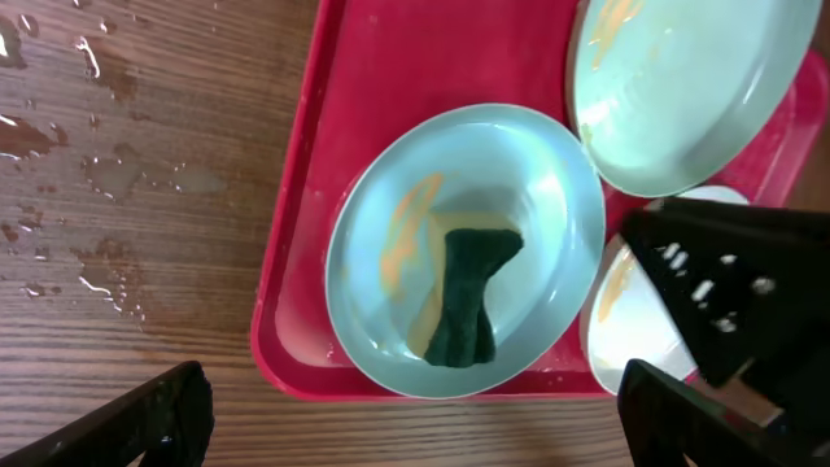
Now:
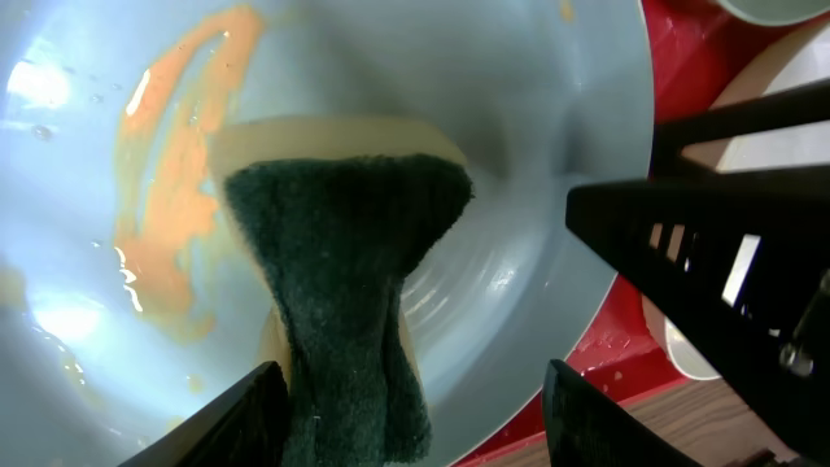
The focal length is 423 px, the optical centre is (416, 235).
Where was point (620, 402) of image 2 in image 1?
[556, 394]
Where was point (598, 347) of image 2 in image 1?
[553, 358]
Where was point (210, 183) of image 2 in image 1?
[392, 213]
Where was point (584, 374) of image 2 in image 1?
[539, 371]
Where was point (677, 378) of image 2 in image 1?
[599, 390]
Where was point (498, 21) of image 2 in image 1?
[520, 169]
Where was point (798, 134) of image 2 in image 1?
hidden
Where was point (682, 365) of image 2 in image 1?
[601, 377]
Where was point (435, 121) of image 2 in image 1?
[484, 205]
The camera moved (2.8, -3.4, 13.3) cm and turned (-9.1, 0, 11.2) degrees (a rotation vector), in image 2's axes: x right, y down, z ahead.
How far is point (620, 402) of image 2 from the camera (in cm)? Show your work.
In image 1: (556, 394)
Lens distortion: small
With the camera's turn undone = (556, 394) rotated by (9.1, 0, -11.2) degrees = (571, 293)
Disparity in y = 293 - 402 = -109 px
Pixels from centre = 293 - 235 = 58 px
Depth = (focal length * move down - pixels from centre * move ahead) / disparity = (423 * (-3.4) - 58 * 13.3) / (-109) = (-1438.2 - 771.4) / (-109) = -2209.6 / (-109) = 20.3 cm
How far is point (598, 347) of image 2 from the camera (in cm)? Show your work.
In image 1: (553, 358)
Lens distortion: small
With the camera's turn undone = (553, 358) rotated by (9.1, 0, -11.2) degrees = (564, 260)
Disparity in y = 260 - 347 = -87 px
Pixels from centre = 260 - 235 = 25 px
Depth = (focal length * move down - pixels from centre * move ahead) / disparity = (423 * (-3.4) - 25 * 13.3) / (-87) = (-1438.2 - 332.5) / (-87) = -1770.7 / (-87) = 20.4 cm
